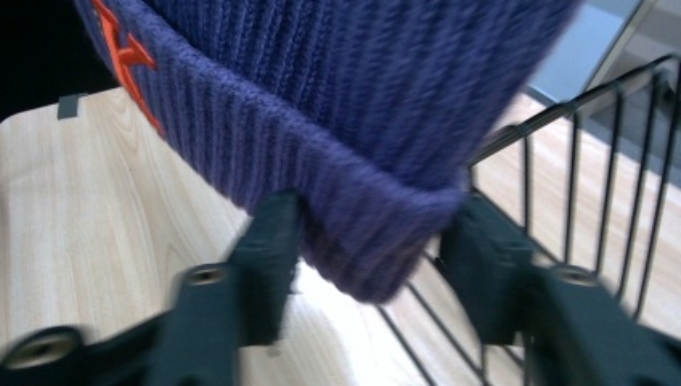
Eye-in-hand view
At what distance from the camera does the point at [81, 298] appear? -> 27.0 cm
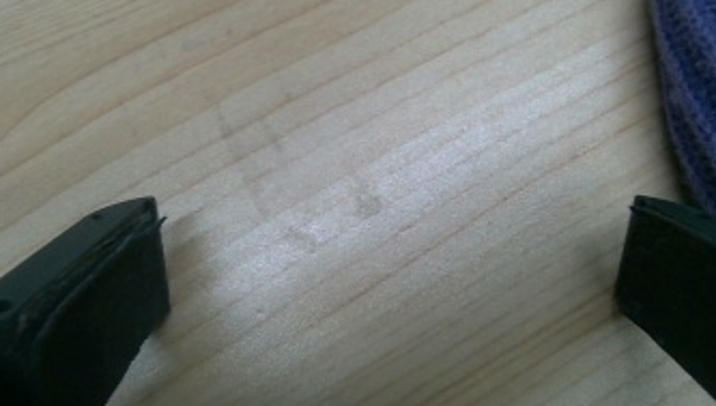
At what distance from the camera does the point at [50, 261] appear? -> 6.1 cm
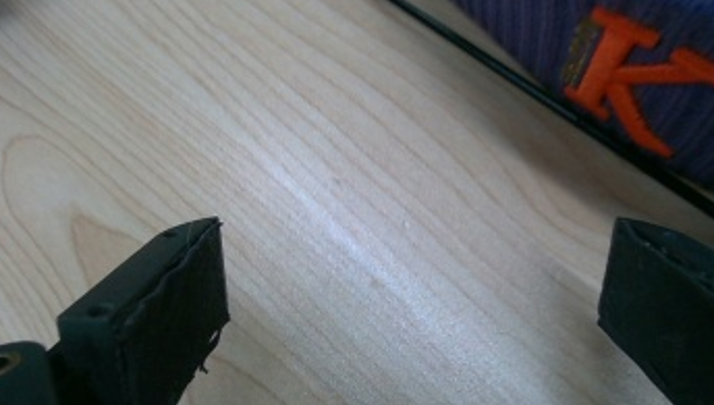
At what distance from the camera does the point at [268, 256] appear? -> 12.2 cm
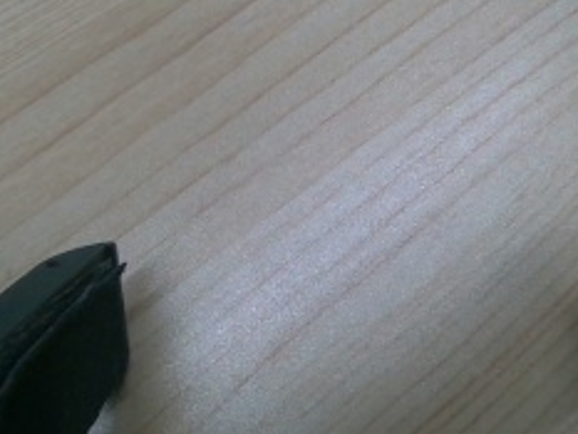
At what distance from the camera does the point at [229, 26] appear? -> 12.3 cm
